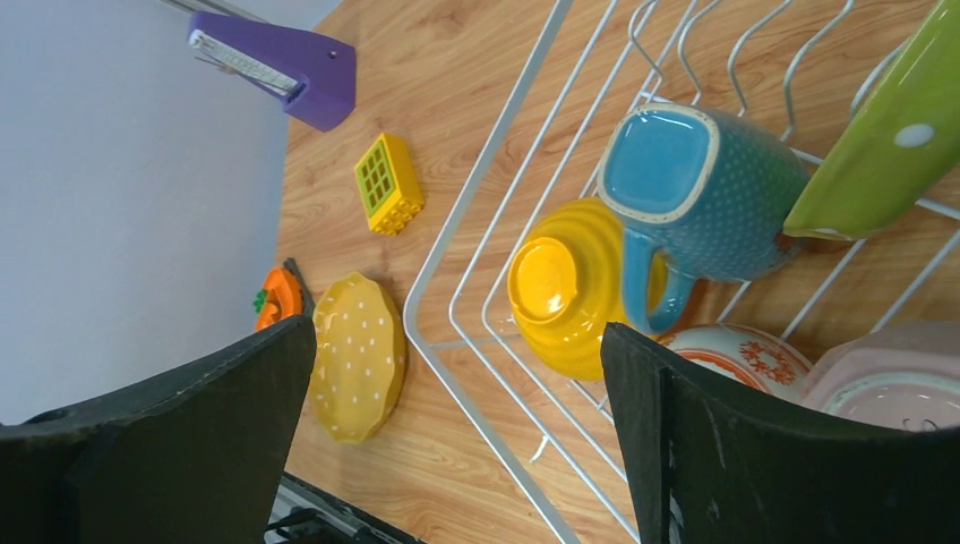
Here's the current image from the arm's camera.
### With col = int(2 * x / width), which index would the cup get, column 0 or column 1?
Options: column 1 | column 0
column 1

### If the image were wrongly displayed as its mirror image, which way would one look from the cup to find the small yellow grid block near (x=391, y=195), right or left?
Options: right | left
right

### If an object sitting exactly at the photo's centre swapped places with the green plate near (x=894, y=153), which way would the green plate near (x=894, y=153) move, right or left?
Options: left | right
left

